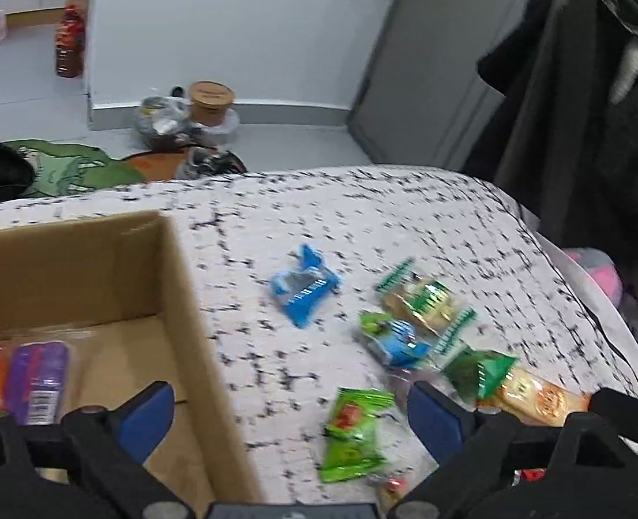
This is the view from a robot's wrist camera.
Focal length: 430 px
**Question:** Depth check: is the purple packet @ (40, 379) in front of pixel (501, 243) from the camera's point of view? (yes/no)
**Answer:** Yes.

**Question:** Range to pixel (334, 284)? Tell me briefly.
**Answer:** Pixel (334, 284) sits 0.348 m from the camera.

**Question:** Now determine: the cardboard box @ (181, 304) or pixel (138, 138), which is farther from the camera? Use a full sentence.
**Answer:** In this photo, of the cardboard box @ (181, 304) and pixel (138, 138), the more distant one is pixel (138, 138).

**Question:** Depth of pixel (169, 454) from the viewer? Tell me briefly.
**Answer:** Pixel (169, 454) sits 0.223 m from the camera.

**Question:** For this image, determine the depth of pixel (340, 278). Use a full sentence.
**Answer:** In this image, the depth of pixel (340, 278) is roughly 0.361 m.

**Question:** The purple packet @ (40, 379) from the cardboard box @ (181, 304), distance? Use a full sentence.
**Answer:** The distance from the purple packet @ (40, 379) to the cardboard box @ (181, 304) is 0.101 m.

**Question:** Is pixel (549, 152) at less than 0.3 m from the camera? (yes/no)
**Answer:** No.

**Question:** Range to pixel (455, 245)? Use a full sentence.
**Answer:** The distance from the camera to pixel (455, 245) comes out to 0.436 m.

